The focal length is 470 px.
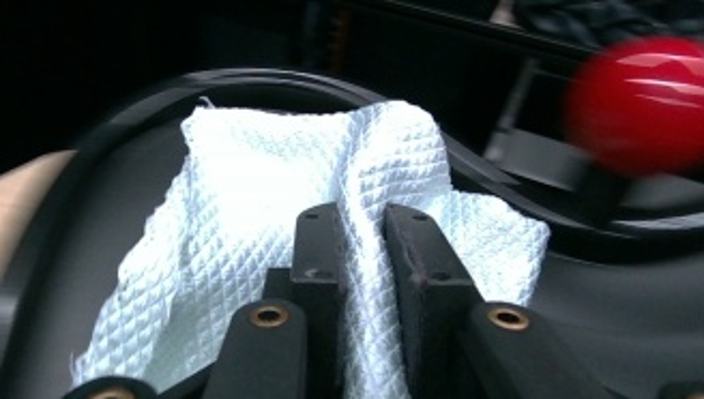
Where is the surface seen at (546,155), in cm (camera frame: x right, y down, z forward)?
(62.9, -14.3, 157.2)

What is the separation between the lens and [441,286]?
0.239ft

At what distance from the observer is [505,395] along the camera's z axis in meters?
0.058

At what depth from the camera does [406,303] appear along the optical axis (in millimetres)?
80

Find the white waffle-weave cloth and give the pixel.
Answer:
(256,232)

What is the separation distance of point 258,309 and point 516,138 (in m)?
1.620

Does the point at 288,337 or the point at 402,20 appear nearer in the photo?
the point at 288,337

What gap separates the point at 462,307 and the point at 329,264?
22mm

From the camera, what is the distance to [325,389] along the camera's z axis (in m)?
0.076

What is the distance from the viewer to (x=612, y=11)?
37.28 inches

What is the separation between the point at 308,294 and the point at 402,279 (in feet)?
0.062

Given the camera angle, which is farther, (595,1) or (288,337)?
(595,1)

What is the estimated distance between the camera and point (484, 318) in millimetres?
69

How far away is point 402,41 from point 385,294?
4.573 ft

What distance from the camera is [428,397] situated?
0.076 m

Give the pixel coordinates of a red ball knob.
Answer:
(662, 91)

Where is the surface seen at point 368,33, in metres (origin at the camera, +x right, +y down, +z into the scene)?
(0.048, -0.520, 1.475)

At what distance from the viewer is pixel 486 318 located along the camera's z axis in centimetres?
6.9

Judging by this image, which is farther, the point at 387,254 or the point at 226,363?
the point at 387,254
